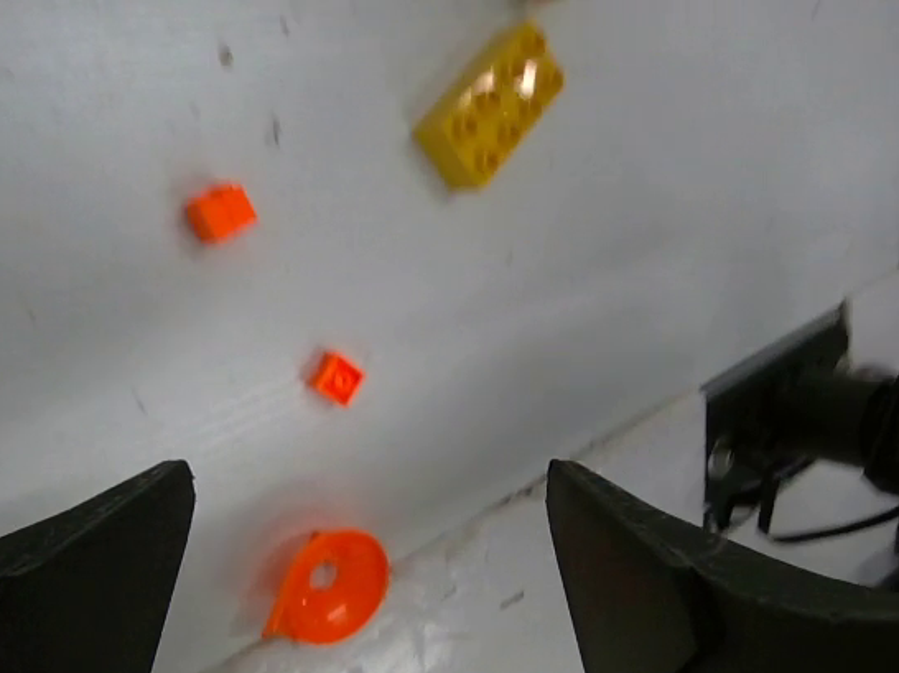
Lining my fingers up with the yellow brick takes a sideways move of 4.4 centimeters to the right.
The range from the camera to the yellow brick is 24.4 centimeters.
